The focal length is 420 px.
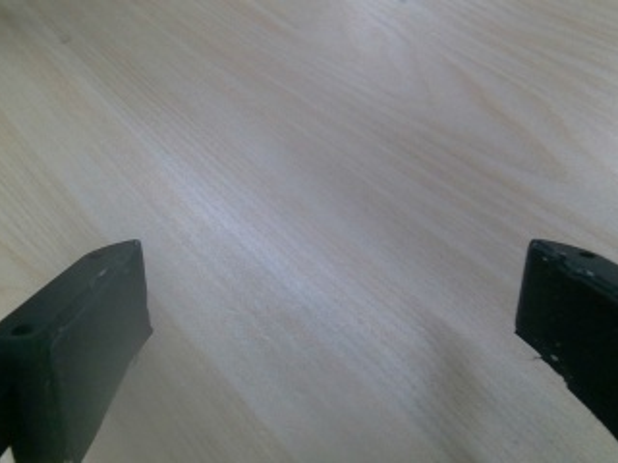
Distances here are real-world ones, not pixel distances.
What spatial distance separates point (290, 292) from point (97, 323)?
0.231ft

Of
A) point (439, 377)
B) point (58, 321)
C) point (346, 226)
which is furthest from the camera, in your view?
point (346, 226)

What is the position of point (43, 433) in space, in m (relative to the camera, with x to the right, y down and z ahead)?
(-0.039, 0.030, 0.060)

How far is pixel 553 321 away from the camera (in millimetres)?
87

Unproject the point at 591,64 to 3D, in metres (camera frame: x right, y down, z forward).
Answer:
(0.120, -0.071, 0.182)

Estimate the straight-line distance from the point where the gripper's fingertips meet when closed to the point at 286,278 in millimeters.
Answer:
29

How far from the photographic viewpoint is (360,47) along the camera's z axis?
0.19 meters

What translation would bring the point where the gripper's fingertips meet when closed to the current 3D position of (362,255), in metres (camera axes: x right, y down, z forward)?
(0.013, 0.002, 0.029)

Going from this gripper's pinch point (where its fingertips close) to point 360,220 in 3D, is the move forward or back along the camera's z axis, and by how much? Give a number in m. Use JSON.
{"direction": "forward", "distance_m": 0.035}

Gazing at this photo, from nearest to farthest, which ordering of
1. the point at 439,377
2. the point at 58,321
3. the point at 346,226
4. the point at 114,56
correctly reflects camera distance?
the point at 58,321 < the point at 439,377 < the point at 346,226 < the point at 114,56

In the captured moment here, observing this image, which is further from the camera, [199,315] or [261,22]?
[261,22]

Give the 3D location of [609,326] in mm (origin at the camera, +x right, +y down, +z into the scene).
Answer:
(52, 16, 74)

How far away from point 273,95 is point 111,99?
6.8cm

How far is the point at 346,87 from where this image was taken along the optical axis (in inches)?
6.91

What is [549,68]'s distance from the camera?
0.18m

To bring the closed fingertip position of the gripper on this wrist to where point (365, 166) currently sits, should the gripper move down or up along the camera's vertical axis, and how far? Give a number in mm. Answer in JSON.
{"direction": "up", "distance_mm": 31}

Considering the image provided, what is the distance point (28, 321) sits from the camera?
0.204 ft

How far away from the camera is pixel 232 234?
14.5 centimetres

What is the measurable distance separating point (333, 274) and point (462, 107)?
90mm

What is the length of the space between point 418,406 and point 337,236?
0.06 meters

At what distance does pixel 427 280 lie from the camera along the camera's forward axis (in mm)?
138

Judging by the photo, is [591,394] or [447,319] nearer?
[591,394]

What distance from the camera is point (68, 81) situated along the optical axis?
0.583ft

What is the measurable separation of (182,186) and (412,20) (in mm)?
132

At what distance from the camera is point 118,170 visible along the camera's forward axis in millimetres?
156

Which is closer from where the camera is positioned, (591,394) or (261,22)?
(591,394)

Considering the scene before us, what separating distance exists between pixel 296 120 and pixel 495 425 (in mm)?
124
